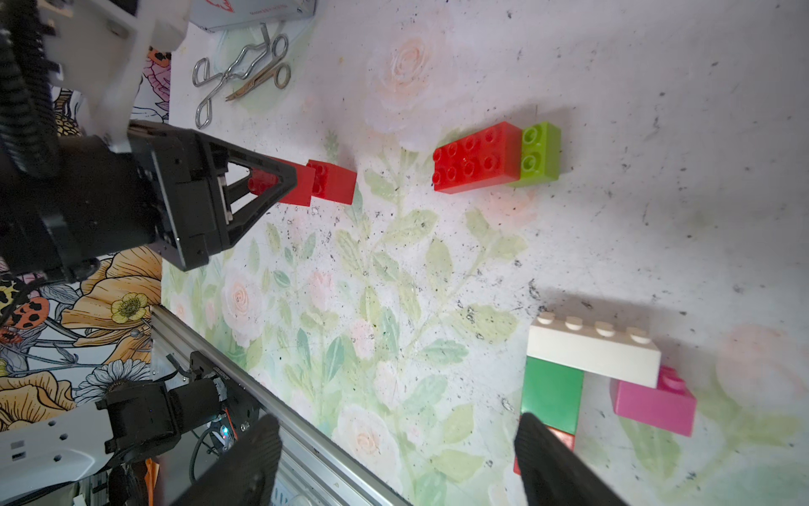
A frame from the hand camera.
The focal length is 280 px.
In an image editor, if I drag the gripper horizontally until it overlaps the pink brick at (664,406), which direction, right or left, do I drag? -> right
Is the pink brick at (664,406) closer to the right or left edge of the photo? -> right
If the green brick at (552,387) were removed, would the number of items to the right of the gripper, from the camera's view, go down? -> yes
